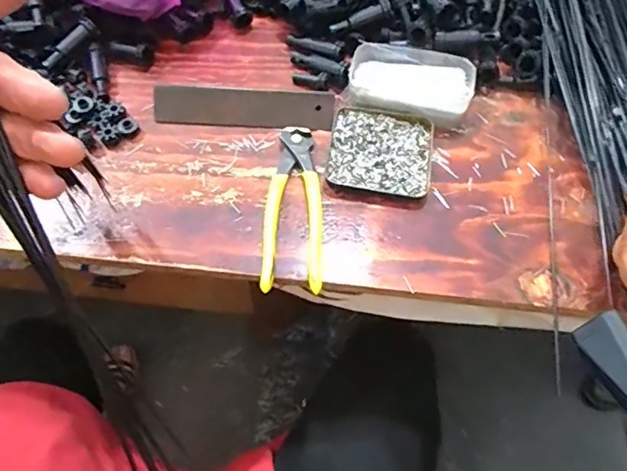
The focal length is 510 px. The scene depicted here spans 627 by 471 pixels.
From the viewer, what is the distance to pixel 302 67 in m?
0.543

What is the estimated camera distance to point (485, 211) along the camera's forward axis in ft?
1.526

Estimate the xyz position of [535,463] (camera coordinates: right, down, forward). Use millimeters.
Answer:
(433, 445, 1003)

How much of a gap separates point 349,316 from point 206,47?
2.315 ft

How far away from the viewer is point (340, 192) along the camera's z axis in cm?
47.0

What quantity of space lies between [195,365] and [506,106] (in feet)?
2.789

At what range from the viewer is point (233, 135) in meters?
0.502

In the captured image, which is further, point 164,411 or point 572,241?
point 164,411

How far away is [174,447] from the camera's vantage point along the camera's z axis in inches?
41.86

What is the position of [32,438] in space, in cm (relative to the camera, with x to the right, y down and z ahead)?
(-29.5, 21.3, 54.1)

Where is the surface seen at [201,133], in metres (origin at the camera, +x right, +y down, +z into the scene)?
(-0.110, -0.100, 0.505)

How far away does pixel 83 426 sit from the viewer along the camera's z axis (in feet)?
1.922

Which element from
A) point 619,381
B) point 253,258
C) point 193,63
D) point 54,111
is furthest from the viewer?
point 193,63

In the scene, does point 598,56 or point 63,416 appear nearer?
point 598,56

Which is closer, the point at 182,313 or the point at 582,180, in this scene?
the point at 582,180

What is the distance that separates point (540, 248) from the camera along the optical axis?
1.458ft

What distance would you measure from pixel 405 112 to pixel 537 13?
7.43 inches

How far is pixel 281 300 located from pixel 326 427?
60.1cm

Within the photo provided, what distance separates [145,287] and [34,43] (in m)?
0.735

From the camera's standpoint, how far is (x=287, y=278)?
43.7 centimetres

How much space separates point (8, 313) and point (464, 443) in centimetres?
100.4

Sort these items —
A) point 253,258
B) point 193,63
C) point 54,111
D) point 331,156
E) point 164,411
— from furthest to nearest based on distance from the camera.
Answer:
point 164,411, point 193,63, point 331,156, point 253,258, point 54,111

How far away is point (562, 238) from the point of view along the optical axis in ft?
1.483
